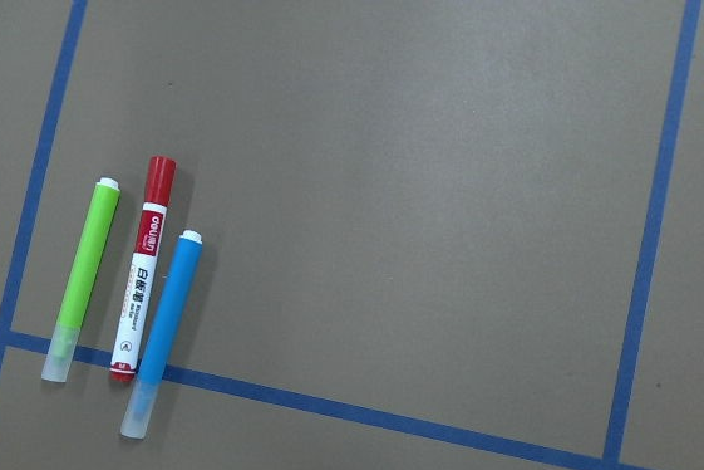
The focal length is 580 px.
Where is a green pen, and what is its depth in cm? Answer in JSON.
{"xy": [106, 194], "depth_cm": 37.2}
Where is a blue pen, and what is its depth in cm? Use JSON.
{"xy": [190, 245], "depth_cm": 36.5}
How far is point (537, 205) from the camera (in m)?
0.370
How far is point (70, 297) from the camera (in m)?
0.369
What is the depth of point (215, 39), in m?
0.387
